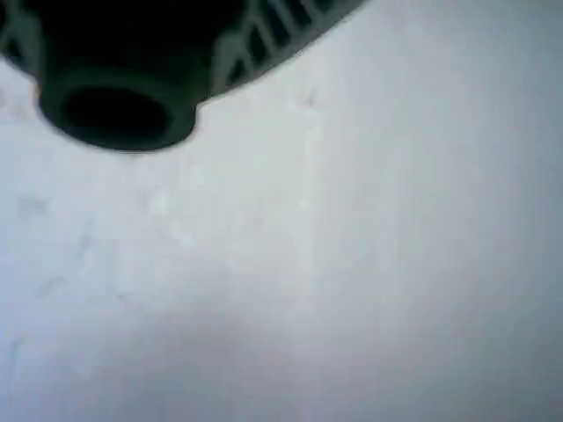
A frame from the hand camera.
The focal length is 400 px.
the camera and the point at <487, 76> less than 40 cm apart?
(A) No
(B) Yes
(B)
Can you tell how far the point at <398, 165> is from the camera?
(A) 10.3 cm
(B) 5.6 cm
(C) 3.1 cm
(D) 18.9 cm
(D)
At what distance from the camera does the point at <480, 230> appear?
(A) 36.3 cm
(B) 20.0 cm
(B)
